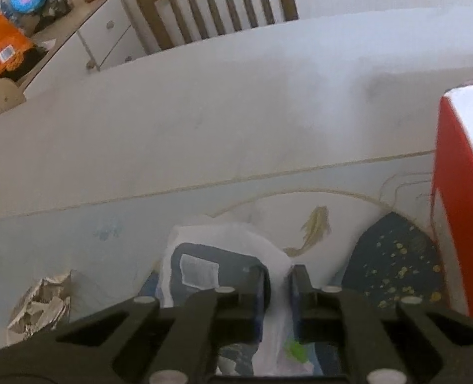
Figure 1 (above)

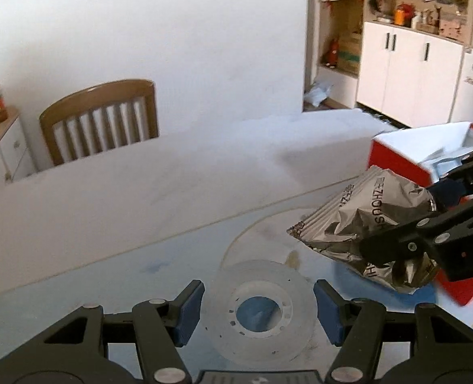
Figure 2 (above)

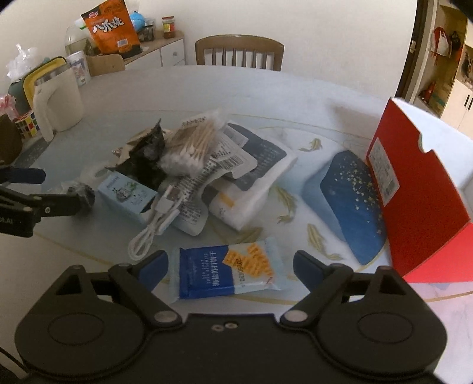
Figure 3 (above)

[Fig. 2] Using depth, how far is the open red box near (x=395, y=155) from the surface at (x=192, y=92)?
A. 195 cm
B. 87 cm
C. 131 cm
C.
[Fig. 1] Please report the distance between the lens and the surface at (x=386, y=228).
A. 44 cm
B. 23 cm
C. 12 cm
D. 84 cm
B.
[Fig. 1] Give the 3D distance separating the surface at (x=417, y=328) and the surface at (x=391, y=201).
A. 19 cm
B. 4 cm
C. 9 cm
A.
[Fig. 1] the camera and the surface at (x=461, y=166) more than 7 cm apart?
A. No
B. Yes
B.
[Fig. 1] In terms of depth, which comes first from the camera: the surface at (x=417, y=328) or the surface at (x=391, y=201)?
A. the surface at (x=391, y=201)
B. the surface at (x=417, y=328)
B.
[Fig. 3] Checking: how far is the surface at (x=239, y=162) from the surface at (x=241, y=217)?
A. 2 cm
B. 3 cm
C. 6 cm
C.
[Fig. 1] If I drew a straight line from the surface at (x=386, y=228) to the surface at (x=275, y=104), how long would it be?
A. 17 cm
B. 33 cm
A.
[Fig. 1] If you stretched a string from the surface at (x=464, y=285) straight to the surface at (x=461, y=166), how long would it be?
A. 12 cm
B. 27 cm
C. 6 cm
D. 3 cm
C.
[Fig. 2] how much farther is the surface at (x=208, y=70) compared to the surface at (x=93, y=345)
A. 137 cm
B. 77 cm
A.
